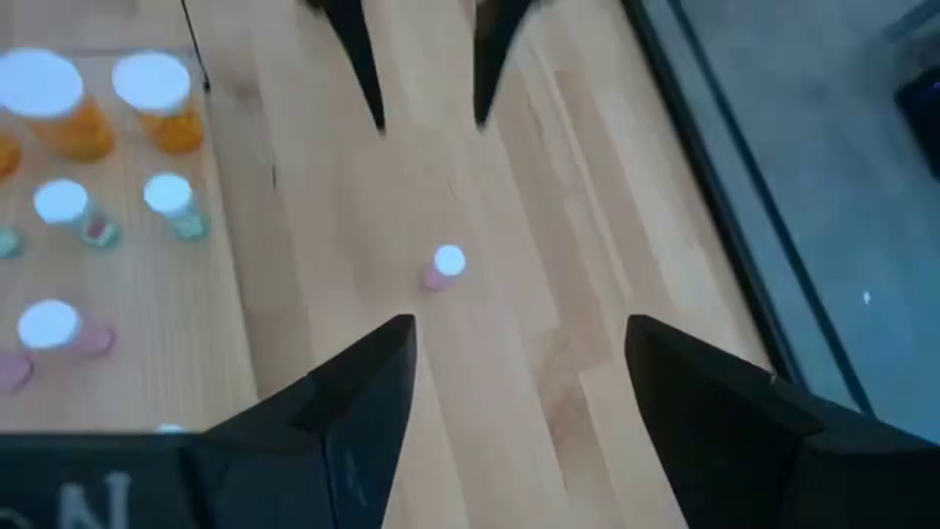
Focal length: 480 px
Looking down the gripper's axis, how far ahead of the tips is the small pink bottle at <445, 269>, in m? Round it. 0.27 metres from the fingertips.
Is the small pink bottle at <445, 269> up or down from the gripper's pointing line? Move the gripper down.
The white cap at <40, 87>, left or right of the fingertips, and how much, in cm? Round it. For the white cap at <40, 87>: 28 centimetres left.
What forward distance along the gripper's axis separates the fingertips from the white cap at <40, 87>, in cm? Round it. The white cap at <40, 87> is 22 centimetres ahead.
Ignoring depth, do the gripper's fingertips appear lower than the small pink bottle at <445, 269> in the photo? Yes.
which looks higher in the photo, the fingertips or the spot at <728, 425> In the photo, the fingertips appear higher than the spot at <728, 425>.
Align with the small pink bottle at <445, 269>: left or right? Left, that's it.
